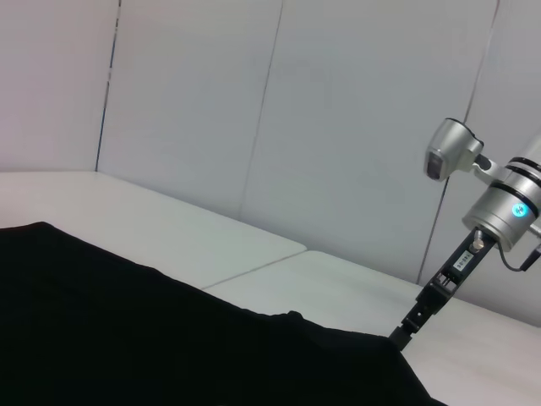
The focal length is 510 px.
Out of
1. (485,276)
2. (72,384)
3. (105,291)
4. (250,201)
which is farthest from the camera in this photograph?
(250,201)

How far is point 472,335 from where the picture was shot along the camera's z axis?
0.71 m

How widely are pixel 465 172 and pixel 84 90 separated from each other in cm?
76.0

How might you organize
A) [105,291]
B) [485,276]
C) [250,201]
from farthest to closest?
[250,201] > [485,276] > [105,291]

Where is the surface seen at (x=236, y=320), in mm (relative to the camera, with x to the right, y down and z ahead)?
(-32, 129, 579)

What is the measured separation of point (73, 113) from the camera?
1.07 m

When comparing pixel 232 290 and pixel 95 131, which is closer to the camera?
pixel 232 290

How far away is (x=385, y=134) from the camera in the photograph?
89.1 cm

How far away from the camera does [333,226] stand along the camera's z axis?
0.95m

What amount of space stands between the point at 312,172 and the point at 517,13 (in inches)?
16.20

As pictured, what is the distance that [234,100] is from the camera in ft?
3.29

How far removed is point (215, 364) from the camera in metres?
0.48

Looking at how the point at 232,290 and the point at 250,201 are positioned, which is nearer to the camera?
the point at 232,290

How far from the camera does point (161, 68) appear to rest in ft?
3.48

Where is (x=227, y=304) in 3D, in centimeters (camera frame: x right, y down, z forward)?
(-4.4, 11.8, 61.4)

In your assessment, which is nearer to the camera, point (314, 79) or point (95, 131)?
point (314, 79)

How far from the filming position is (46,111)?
3.359ft

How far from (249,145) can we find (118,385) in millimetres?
643

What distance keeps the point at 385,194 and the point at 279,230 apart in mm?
217

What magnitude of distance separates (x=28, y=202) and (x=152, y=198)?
25.7cm

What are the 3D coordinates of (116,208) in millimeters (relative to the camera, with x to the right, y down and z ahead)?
(-264, 4, 919)

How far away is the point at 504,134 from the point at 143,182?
2.326 ft

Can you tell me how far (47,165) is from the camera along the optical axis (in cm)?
106.4
